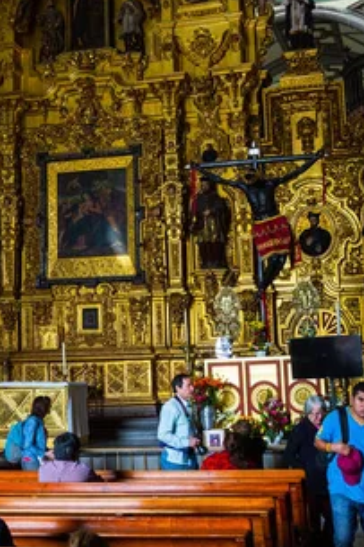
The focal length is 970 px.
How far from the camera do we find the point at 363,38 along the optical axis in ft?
118

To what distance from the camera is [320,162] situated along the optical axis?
14.9 m

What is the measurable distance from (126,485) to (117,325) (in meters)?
8.79

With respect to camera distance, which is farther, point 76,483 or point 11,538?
point 76,483

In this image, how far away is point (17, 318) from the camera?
15.7 m

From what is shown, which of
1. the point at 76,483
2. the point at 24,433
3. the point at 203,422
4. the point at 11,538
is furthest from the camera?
the point at 203,422

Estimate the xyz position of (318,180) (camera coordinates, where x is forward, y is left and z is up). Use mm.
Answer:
(14954, -2080, 1431)

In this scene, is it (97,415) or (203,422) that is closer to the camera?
(203,422)

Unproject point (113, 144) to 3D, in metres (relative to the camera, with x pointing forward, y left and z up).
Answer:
(15.90, 1.12, 2.13)

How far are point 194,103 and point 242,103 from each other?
860 millimetres

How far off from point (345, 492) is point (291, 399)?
6085 millimetres

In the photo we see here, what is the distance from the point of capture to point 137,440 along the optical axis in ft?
46.9

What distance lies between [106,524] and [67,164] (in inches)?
455

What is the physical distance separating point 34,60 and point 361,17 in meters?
19.4

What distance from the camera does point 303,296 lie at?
14.6 m

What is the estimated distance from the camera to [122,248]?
15526mm

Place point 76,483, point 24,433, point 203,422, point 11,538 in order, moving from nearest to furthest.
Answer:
1. point 11,538
2. point 76,483
3. point 24,433
4. point 203,422

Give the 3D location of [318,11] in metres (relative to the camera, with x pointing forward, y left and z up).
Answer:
(33.54, -4.73, 9.08)

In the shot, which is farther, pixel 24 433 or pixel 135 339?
pixel 135 339

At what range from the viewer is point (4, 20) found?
16602 millimetres

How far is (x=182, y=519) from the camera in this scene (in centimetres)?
506

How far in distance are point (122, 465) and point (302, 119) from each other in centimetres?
621

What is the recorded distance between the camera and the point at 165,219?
15356 mm
